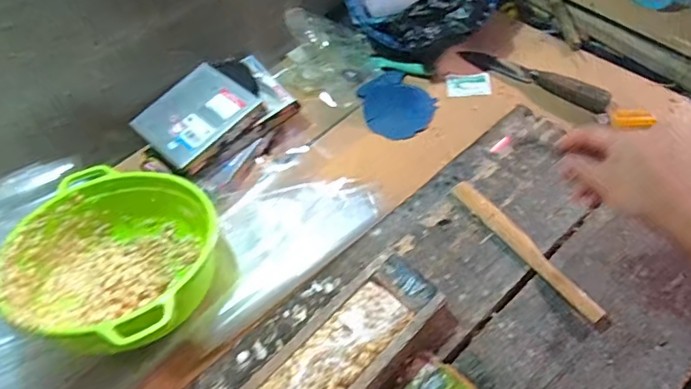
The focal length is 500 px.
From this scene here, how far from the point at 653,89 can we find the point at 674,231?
1.305 ft

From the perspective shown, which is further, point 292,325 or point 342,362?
point 292,325

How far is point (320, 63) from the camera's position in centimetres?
81.9

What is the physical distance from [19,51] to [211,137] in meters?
0.22

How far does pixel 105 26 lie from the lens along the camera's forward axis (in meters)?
0.64

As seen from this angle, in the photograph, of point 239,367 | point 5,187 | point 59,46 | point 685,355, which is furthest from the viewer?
point 5,187

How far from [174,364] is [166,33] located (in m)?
0.42

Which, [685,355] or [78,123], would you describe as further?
[78,123]

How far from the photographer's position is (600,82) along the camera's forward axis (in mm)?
717

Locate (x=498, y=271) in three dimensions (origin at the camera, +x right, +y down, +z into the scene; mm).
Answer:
(169, 84, 541)

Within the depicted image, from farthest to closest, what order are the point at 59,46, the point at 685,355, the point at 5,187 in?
the point at 5,187 → the point at 59,46 → the point at 685,355

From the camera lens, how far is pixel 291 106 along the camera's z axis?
0.74 metres

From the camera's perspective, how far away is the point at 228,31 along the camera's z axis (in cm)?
75.3

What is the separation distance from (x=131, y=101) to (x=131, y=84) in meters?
0.03

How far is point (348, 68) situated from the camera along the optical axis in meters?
0.82

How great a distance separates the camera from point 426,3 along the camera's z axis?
71.0cm

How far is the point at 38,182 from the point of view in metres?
0.71

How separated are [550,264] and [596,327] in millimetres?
78

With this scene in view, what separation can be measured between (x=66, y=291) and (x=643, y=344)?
0.64 meters

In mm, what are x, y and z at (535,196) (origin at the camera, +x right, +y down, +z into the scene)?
(231, 2, 587)

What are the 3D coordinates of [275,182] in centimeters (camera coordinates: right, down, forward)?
(-9.2, -1.7, 70.0)

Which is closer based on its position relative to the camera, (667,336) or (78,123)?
(667,336)

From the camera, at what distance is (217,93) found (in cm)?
72.7
